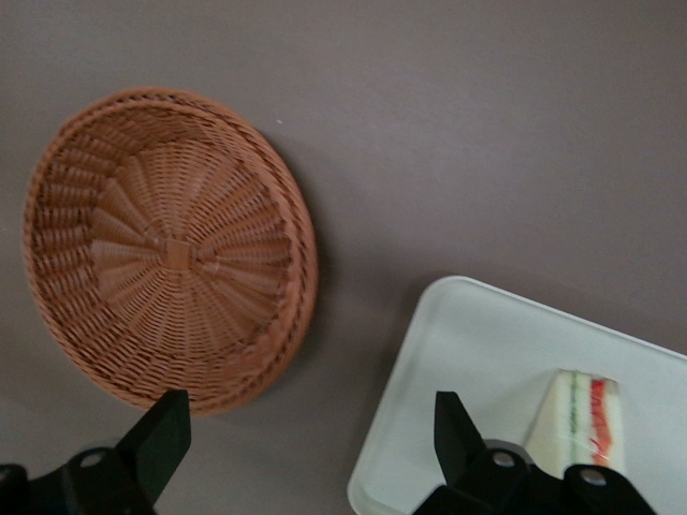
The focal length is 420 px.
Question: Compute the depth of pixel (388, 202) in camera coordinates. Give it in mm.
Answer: Approx. 373 millimetres.

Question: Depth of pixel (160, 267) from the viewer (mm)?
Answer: Approx. 417 millimetres.

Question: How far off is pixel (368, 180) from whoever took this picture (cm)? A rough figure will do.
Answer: Approx. 37 centimetres.

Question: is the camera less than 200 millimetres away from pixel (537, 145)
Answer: Nope.

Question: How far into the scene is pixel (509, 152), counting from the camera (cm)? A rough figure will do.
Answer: Approx. 35 centimetres.

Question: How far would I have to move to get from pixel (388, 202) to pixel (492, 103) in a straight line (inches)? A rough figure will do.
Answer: Approx. 5 inches.

